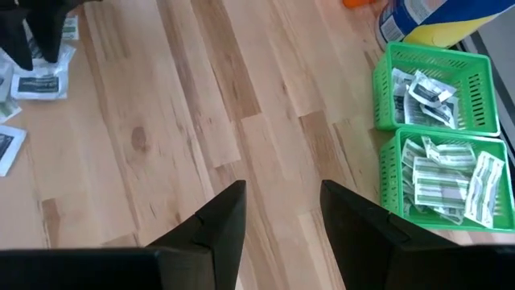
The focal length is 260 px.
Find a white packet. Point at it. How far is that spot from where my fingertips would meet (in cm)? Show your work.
Where the fingertips would meet: at (287, 189), depth ≈ 10.9 cm
White packet: at (430, 91), depth ≈ 34.1 cm
Forward = object depth − fingertip depth = 34.1 − 10.9 = 23.2 cm
Right of the fingertips ≈ 21.1 cm
Down from the fingertips ≈ -8.8 cm
Straight-line distance = √(forward² + right² + down²) = √(23.2² + 21.1² + (-8.8)²) = 32.6 cm
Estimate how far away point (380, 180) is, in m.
0.348
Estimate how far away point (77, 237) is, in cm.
27.5
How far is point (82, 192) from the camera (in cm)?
28.4
